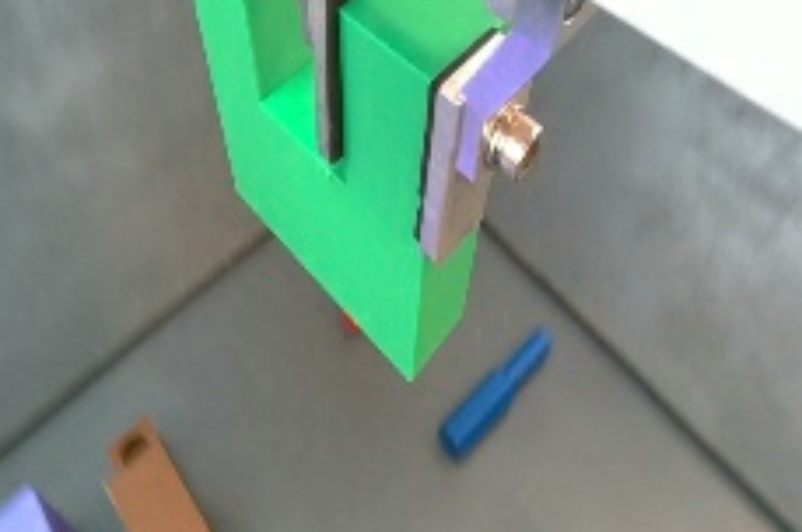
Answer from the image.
the blue peg located at (502, 390) actual length: 104mm
viewer distance to the blue peg located at (502, 390): 382mm
